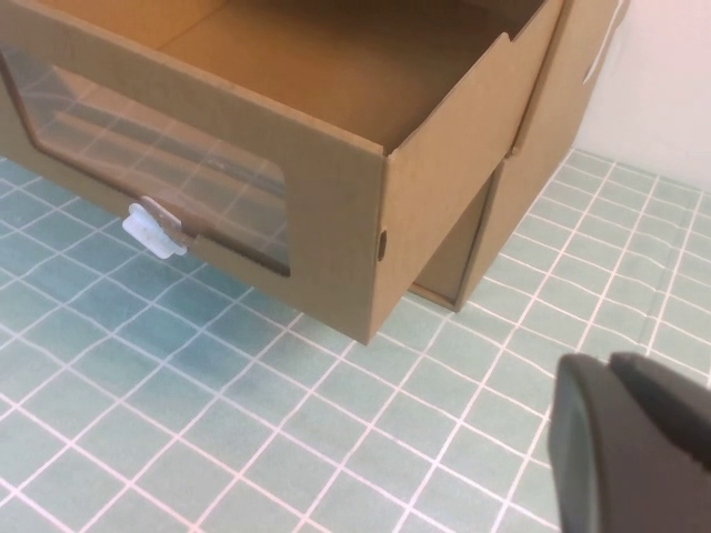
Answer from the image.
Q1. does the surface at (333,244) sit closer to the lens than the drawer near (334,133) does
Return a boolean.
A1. false

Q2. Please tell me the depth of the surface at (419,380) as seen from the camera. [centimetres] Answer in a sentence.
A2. Relative to the camera, the surface at (419,380) sits at a depth of 48.2 centimetres.

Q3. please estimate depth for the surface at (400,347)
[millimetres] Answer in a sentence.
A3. From the viewpoint of this photo, the surface at (400,347) is 505 millimetres away.

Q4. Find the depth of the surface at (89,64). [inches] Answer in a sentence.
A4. The depth of the surface at (89,64) is 11.9 inches.

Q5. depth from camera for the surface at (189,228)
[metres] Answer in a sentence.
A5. The surface at (189,228) is at a depth of 0.359 metres.

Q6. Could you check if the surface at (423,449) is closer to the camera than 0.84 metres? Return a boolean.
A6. true

